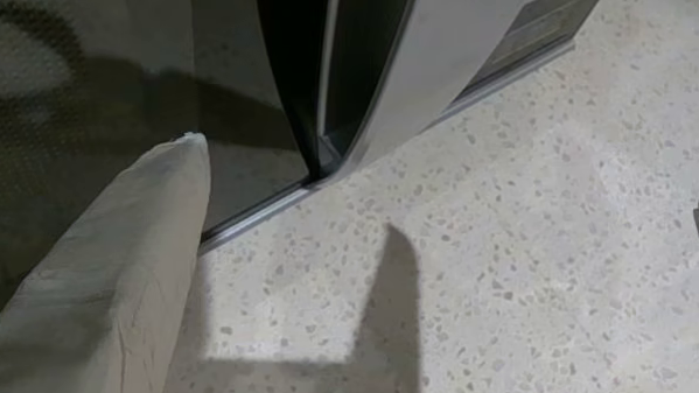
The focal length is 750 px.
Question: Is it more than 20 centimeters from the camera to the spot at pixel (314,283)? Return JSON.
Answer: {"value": true}

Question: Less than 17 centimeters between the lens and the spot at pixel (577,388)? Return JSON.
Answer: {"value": false}

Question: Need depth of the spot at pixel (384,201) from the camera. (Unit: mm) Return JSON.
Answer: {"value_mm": 292}

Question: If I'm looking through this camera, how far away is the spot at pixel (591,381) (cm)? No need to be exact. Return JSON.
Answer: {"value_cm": 27}

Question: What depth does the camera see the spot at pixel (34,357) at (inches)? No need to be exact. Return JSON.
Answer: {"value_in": 3}

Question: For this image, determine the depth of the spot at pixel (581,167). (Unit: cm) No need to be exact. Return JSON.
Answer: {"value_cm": 31}

